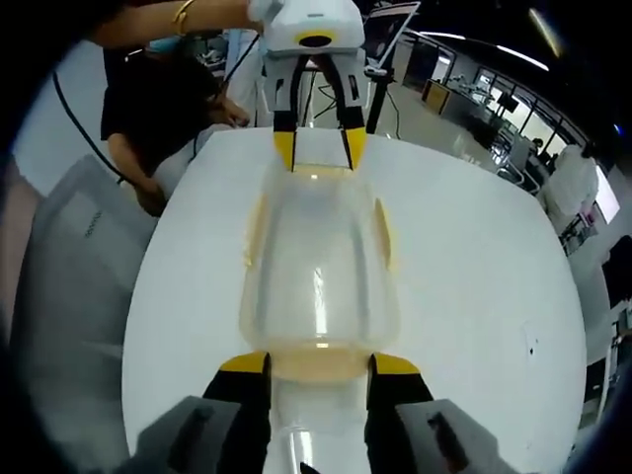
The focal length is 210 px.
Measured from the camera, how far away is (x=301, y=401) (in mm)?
154

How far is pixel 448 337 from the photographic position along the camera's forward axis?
0.20 meters

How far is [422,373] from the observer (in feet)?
0.57

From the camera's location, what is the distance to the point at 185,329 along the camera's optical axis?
174 mm

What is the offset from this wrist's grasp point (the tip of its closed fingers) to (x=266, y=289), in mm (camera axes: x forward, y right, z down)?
(44, -55, -25)

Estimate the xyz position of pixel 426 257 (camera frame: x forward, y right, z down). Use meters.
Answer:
(0.252, 0.145, 0.005)

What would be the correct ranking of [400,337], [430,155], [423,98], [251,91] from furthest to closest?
1. [423,98]
2. [251,91]
3. [430,155]
4. [400,337]

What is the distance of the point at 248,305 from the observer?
18.1 centimetres

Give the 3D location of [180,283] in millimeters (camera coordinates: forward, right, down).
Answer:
(198, -156, 34)

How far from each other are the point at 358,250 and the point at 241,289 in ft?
0.41

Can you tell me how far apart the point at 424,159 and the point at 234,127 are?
70.7 centimetres

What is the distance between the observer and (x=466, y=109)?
2590 mm

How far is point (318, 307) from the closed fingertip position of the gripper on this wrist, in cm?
4.0

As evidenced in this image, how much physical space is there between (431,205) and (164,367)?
43.4 centimetres

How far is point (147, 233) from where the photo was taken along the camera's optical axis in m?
0.23

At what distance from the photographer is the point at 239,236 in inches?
9.38

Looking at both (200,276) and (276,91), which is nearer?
(276,91)

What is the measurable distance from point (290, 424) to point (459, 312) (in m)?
0.23

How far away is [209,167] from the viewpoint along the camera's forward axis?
30.5cm

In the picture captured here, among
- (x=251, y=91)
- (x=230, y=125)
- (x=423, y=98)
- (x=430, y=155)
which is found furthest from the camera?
(x=423, y=98)

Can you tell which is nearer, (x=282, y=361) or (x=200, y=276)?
(x=282, y=361)

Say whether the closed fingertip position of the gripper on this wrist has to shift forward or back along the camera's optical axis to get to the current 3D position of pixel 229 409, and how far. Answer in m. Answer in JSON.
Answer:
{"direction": "back", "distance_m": 0.078}

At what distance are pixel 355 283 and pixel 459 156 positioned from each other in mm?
2985

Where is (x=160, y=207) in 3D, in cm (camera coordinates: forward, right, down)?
(59.6, -58.0, -17.0)

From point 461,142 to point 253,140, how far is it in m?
3.60

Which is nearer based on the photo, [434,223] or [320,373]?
[320,373]

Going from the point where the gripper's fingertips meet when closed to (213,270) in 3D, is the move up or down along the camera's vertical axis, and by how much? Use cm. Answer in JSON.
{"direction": "up", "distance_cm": 3.7}
